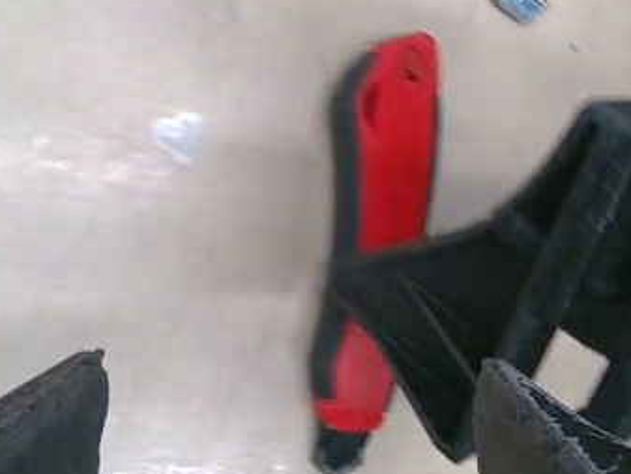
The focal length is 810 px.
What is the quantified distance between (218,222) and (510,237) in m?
0.108

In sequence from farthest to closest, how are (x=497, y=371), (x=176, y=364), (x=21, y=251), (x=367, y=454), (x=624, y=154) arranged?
(x=367, y=454) → (x=176, y=364) → (x=21, y=251) → (x=624, y=154) → (x=497, y=371)

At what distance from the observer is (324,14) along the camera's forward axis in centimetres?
28.6

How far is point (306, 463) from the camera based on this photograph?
0.292 meters

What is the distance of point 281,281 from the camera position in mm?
283

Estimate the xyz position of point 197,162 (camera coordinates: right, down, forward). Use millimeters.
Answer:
(-38, -24, 265)

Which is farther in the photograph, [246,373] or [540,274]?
[246,373]

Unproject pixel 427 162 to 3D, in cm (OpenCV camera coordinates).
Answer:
(4.0, -2.7, 28.8)

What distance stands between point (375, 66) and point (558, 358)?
16.6 centimetres

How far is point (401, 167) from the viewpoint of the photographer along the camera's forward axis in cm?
28.2

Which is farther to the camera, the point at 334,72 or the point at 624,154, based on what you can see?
the point at 334,72

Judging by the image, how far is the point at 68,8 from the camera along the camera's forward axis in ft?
0.796

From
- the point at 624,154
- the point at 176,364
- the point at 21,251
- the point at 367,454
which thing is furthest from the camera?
the point at 367,454

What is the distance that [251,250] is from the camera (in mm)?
276

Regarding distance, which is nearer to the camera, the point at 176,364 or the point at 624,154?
the point at 624,154

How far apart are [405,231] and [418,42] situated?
67 millimetres

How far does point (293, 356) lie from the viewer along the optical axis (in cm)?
28.7

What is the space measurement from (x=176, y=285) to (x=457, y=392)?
0.321 feet

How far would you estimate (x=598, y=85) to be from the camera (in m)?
0.357

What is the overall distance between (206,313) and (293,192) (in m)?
0.052

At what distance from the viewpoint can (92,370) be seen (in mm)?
135

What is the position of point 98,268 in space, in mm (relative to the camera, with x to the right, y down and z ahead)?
(-67, 10, 251)

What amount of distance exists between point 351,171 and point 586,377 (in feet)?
0.549
